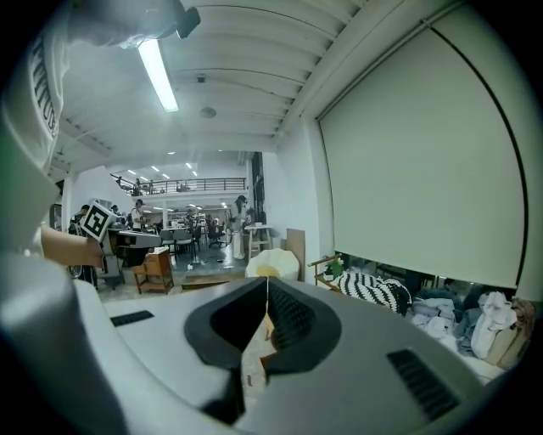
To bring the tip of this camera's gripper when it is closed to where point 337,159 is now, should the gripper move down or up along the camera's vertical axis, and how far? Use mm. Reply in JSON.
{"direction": "up", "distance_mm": 738}

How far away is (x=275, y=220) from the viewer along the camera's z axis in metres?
2.984

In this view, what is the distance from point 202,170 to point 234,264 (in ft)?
10.845

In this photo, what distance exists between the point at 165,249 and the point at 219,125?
2.358 m

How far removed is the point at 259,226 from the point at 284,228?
49.8cm

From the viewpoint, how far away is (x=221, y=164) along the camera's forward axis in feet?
13.416

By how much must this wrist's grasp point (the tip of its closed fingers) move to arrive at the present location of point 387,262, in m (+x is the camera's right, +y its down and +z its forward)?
(0.999, 0.338, 0.748)

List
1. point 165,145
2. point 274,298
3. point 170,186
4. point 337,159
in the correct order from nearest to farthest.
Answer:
point 274,298, point 337,159, point 165,145, point 170,186

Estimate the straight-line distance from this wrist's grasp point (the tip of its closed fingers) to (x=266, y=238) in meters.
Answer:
2.514

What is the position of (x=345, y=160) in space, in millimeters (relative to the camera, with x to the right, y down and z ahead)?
(811, -629, 1237)

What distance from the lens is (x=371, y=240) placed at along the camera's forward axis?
102.2cm

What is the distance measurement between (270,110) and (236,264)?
288.5cm

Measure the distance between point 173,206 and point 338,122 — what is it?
15.840 feet

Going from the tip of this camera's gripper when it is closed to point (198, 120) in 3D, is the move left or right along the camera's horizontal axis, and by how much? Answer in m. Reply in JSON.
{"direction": "left", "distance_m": 1.159}

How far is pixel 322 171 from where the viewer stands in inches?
60.01

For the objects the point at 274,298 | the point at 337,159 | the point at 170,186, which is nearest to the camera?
the point at 274,298

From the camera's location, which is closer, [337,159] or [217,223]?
[337,159]

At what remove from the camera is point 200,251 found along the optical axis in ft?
11.077

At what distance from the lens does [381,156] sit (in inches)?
33.52

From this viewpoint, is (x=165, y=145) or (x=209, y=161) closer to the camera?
(x=165, y=145)

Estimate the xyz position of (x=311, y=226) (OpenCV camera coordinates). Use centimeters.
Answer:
(52.0, 11.7, 163.2)

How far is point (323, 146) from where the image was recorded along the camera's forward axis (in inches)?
60.65

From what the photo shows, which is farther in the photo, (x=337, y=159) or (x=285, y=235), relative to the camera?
(x=285, y=235)

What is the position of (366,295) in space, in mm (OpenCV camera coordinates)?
(556, 454, 585)

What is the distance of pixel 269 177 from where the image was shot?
320.8 centimetres

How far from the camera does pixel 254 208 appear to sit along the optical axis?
438.9 centimetres

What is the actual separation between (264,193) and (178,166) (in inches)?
120.35
